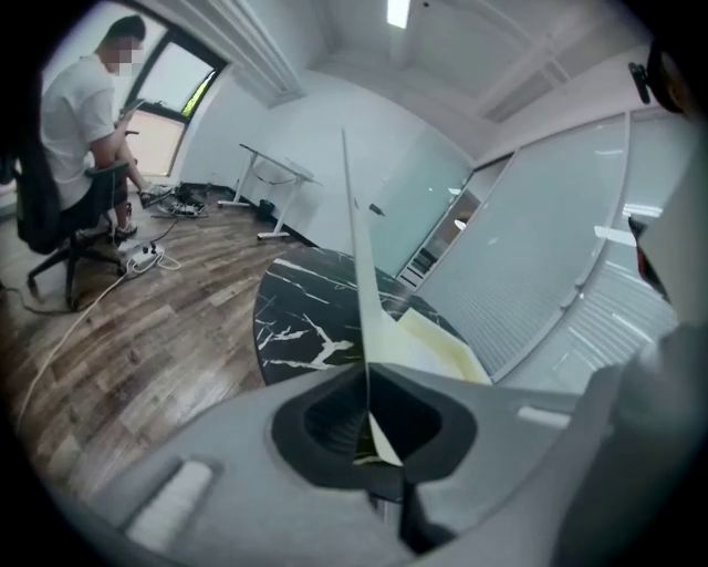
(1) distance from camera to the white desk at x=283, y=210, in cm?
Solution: The camera is 182.0 centimetres from the white desk at x=283, y=210.
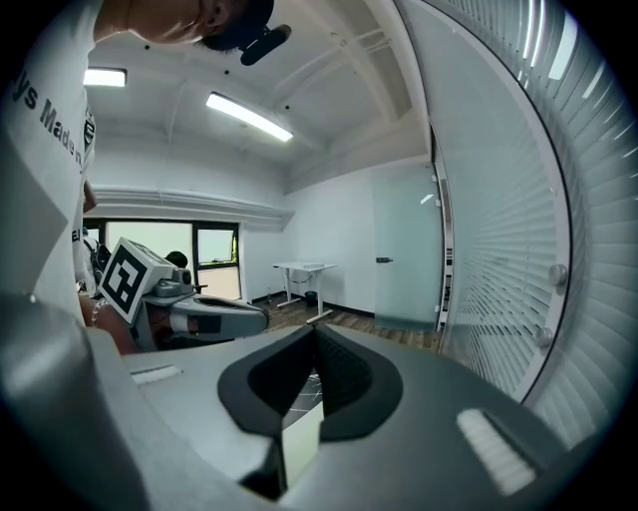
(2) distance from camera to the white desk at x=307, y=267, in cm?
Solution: The camera is 210.8 centimetres from the white desk at x=307, y=267.
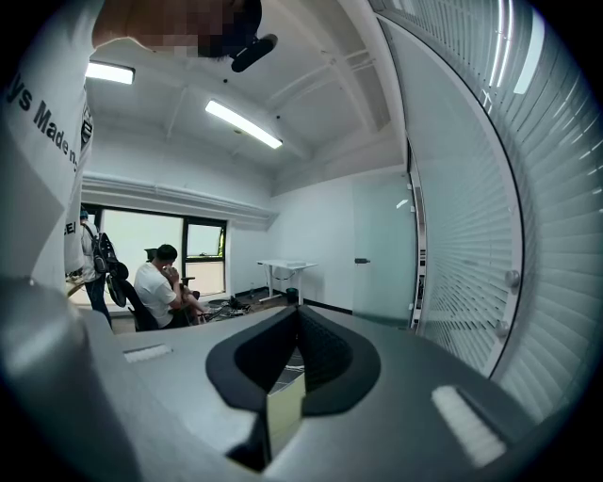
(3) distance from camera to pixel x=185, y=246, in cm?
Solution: The camera is 235.7 centimetres from pixel x=185, y=246.
